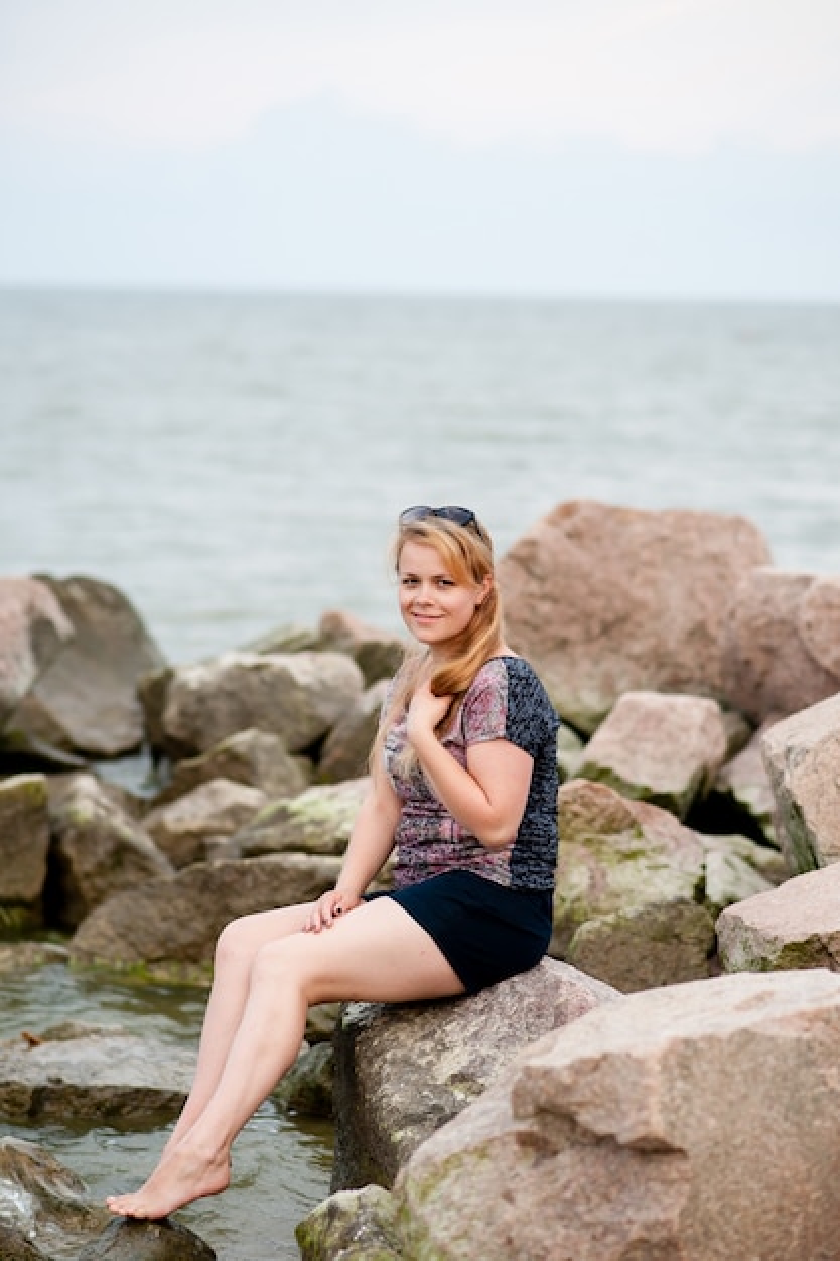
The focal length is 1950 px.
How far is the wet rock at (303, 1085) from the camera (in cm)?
642.6
